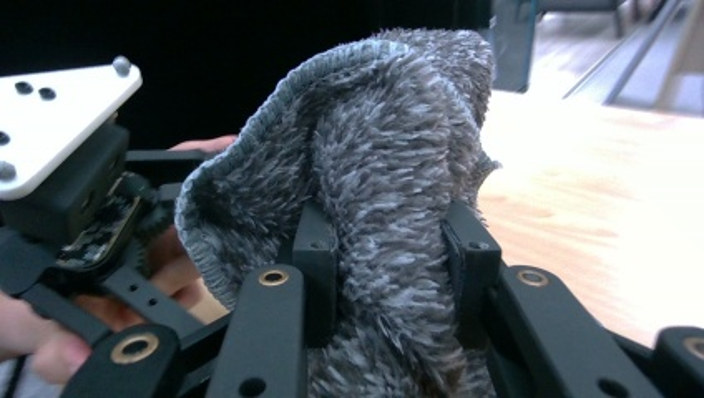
Length of the straight line joining the grey fuzzy cloth at (x=374, y=158) and point (x=40, y=322)?
Approximately 14.8 cm
Length of the straight line joining point (x=422, y=70) and point (x=402, y=364)?
Approximately 6.4 cm
Length of the straight line joining point (x=246, y=302) and point (x=542, y=151)?
Approximately 40.7 cm
Length of the straight line joining point (x=193, y=291) and point (x=52, y=189)?
Approximately 12.2 cm
Estimate how far from the lens the grey fuzzy cloth at (x=374, y=158) is.
Approximately 8.1 cm
How far off is point (x=52, y=189) from whoever took this picture?
Approximately 11.0 cm
